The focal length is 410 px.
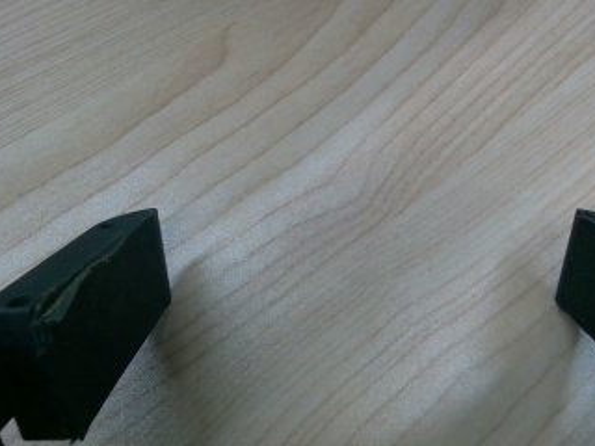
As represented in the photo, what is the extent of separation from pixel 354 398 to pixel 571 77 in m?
0.10

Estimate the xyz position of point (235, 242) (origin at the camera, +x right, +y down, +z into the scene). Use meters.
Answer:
(-0.014, 0.004, 0.094)

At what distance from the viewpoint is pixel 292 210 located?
0.314ft

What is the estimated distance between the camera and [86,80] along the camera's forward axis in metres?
0.12

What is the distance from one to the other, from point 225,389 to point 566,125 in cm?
10.5

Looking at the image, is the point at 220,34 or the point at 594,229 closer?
the point at 594,229

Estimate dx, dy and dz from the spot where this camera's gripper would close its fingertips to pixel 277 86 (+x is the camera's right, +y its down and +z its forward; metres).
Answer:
(-0.024, -0.040, 0.001)

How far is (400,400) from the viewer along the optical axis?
0.08 meters

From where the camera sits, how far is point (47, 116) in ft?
0.37

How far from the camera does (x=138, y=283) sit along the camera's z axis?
2.93 inches

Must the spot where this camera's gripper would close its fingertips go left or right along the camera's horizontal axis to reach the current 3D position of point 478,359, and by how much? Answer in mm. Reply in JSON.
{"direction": "right", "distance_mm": 18}

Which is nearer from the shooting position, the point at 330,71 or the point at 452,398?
the point at 452,398

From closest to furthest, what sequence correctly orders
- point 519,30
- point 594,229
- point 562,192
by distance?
1. point 594,229
2. point 562,192
3. point 519,30

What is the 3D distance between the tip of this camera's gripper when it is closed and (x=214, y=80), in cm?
5.9

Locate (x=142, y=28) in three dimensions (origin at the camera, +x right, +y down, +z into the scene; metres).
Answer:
(-0.046, -0.058, 0.124)

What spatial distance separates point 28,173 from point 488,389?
0.12 m

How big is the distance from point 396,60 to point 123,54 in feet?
0.26

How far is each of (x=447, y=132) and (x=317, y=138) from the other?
34 millimetres

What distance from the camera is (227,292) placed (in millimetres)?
89

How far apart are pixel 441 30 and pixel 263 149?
0.216ft

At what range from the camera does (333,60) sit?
0.11 meters

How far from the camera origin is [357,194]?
0.316 feet

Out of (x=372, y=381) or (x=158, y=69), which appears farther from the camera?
(x=158, y=69)

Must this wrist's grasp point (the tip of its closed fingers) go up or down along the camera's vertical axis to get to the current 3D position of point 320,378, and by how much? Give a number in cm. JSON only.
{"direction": "down", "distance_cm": 2.9}

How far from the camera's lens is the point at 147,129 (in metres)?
0.11

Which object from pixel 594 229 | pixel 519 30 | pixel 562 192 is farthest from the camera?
pixel 519 30

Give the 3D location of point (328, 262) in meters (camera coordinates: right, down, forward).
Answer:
(0.007, 0.009, 0.090)
